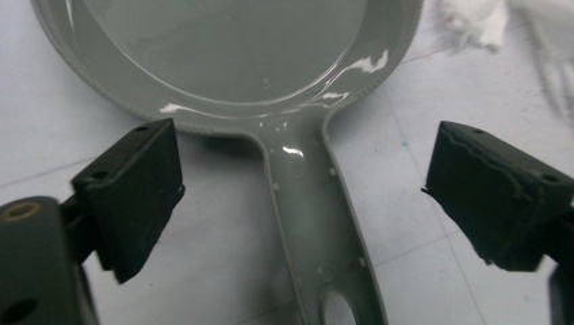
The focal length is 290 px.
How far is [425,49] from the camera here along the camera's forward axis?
16.3 cm

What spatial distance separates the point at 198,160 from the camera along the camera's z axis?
0.14m

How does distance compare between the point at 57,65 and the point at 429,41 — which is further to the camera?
the point at 429,41

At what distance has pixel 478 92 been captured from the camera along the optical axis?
0.16 meters

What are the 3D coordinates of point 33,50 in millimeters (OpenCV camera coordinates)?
(-124, -55, 143)

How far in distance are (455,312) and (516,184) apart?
10.1cm

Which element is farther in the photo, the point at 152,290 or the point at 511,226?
the point at 152,290

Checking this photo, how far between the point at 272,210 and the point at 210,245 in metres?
0.03

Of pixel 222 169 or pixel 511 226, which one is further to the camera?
pixel 222 169

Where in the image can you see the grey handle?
(318, 224)

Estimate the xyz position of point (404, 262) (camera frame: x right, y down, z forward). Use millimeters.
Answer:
(56, 47, 140)

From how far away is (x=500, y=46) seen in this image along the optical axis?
0.17m

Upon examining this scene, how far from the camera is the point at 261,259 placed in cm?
13.5

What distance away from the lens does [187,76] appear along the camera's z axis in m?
0.15

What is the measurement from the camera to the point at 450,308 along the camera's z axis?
0.14m

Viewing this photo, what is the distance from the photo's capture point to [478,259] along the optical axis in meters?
0.14

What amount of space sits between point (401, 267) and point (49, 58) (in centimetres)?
19.9

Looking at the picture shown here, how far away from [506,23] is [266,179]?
16.8 centimetres
